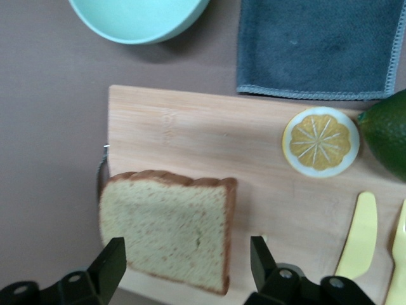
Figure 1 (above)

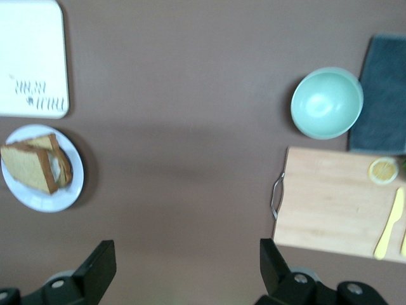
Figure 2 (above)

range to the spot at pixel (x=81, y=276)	11.3 cm
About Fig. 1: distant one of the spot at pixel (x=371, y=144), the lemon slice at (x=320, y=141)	the lemon slice at (x=320, y=141)
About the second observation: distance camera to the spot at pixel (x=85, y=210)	64.9 cm
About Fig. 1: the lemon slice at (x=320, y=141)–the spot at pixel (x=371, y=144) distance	4.2 cm
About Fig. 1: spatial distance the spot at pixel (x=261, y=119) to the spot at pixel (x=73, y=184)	23.8 cm
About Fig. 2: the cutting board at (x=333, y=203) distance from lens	55.4 cm
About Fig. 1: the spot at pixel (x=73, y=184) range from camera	30.1 cm
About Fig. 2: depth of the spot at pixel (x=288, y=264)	60.1 cm
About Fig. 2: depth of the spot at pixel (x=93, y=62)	56.7 cm
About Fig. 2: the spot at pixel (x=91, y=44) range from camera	56.0 cm
